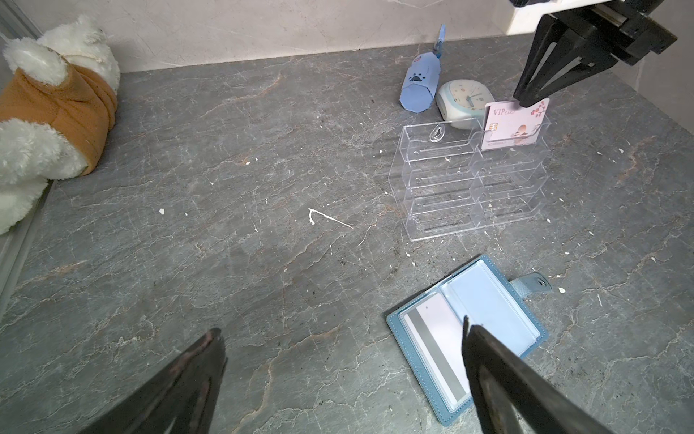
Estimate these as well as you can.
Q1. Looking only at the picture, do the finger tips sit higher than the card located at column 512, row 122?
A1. No.

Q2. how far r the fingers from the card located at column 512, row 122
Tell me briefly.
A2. 35.0 cm, roughly.

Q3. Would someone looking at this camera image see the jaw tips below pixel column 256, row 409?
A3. No.

